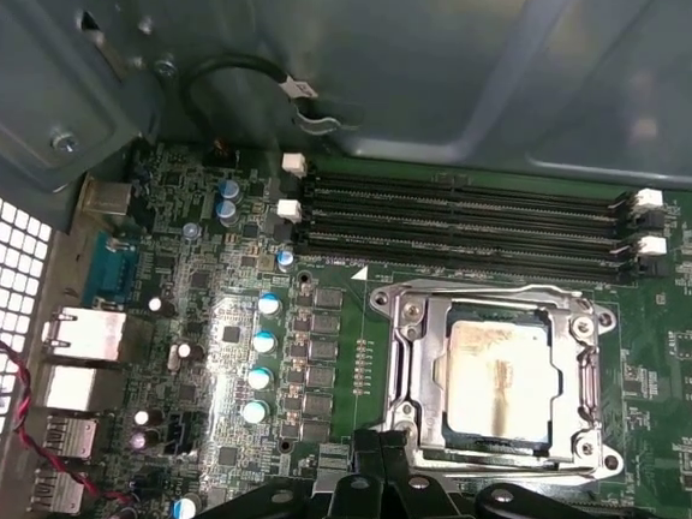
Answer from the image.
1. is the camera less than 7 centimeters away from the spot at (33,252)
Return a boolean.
False
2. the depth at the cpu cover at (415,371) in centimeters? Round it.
Around 18 centimeters.
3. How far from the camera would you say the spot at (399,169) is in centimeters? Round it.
Around 21 centimeters.
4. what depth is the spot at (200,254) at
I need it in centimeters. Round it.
Around 20 centimeters.
